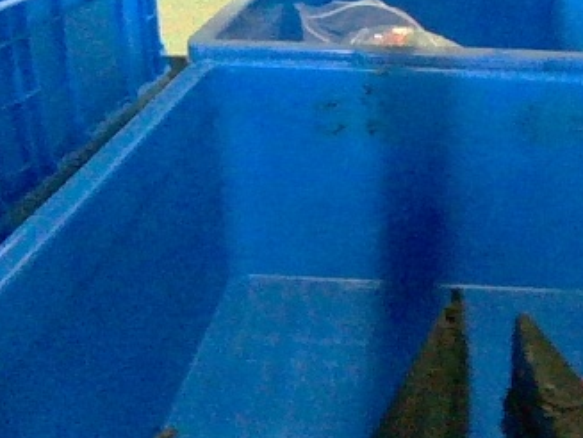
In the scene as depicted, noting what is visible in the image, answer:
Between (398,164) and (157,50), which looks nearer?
(398,164)

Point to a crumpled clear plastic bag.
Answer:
(353, 22)

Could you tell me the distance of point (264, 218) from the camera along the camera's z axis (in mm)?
487

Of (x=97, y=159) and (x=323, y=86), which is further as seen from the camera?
(x=323, y=86)

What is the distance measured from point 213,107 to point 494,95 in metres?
0.175

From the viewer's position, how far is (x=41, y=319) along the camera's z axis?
26.6 centimetres

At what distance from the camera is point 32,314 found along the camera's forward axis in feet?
0.854

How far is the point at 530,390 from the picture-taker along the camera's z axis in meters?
0.079

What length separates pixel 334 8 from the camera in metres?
0.703

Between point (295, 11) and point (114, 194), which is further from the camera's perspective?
point (295, 11)

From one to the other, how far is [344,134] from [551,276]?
17.4 cm

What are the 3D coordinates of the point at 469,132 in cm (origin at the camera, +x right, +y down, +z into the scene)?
(11.3, -5.4, 44.1)

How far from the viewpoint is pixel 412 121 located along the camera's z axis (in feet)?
1.458

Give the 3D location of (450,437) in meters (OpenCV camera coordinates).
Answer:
(0.016, 0.022, 0.073)

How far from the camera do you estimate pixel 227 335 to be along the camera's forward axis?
18.17 inches

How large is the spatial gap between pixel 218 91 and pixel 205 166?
4.8 cm

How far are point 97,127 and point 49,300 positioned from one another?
20.47 inches

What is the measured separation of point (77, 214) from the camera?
11.27 inches
